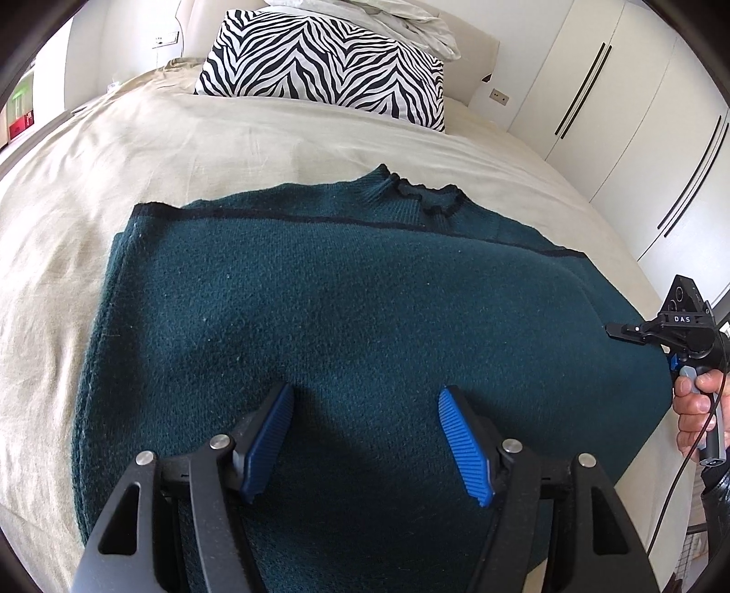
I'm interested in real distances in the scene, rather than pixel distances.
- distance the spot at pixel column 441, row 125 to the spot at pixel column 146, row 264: 66.5 centimetres
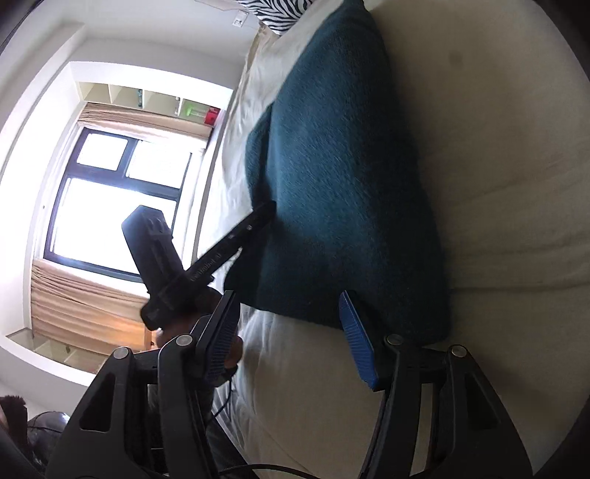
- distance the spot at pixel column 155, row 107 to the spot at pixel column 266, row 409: 287.8 centimetres
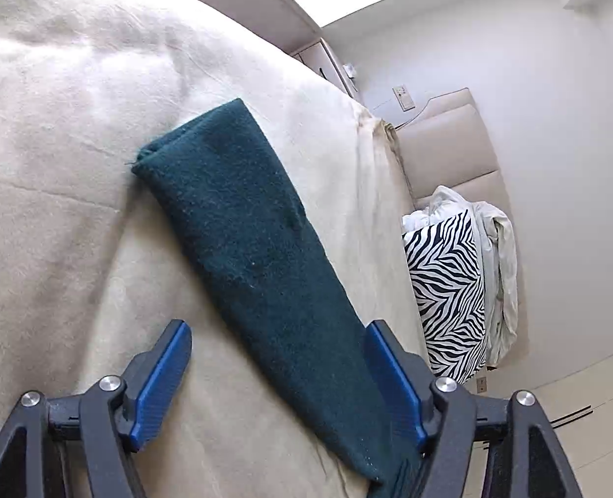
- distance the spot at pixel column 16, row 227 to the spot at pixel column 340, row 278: 24.2 centimetres
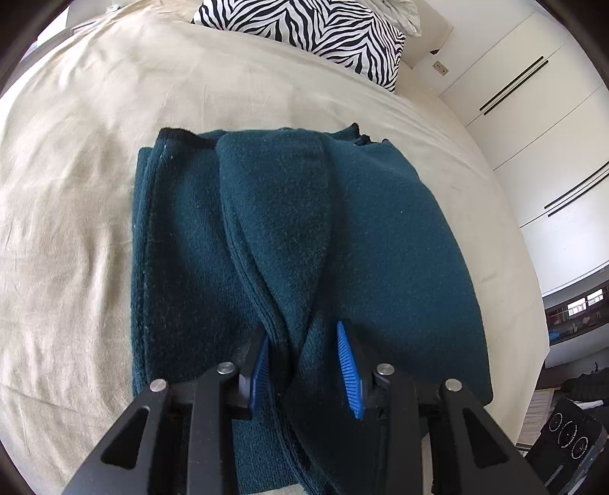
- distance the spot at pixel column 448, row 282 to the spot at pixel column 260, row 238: 12.9 centimetres
